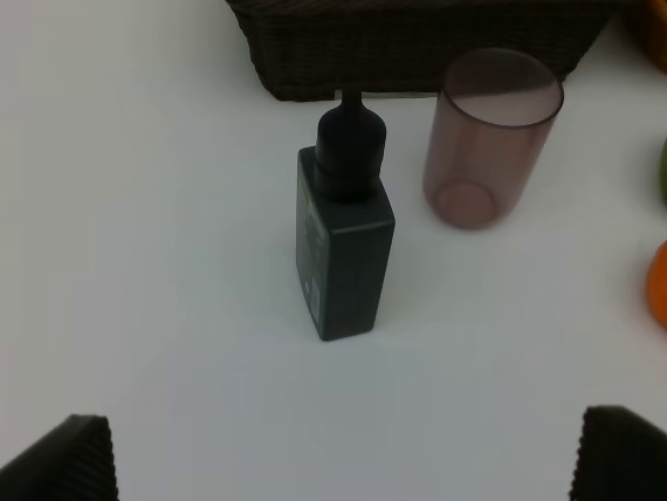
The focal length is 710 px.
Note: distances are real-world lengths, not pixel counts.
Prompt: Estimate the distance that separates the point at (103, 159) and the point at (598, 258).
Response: 33.6 cm

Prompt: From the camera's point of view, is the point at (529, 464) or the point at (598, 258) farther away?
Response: The point at (598, 258)

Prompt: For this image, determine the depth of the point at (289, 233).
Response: 45.8 cm

